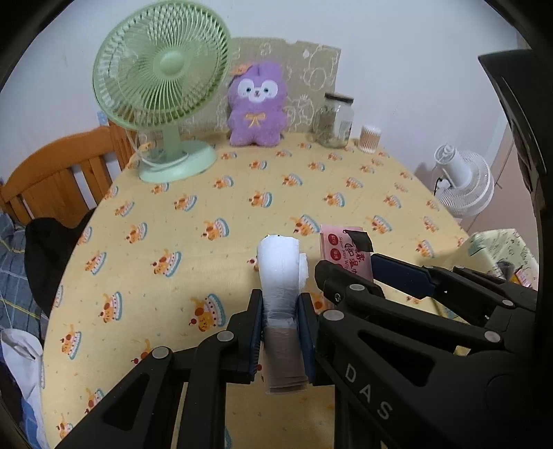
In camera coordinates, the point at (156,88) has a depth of 7.6 inches.
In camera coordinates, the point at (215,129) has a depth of 20.1 inches.
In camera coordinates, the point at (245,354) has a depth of 2.7 inches.
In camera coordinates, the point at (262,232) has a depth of 10.6 inches.
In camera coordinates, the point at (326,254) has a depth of 5.4 inches.
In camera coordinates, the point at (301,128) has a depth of 21.9 inches.
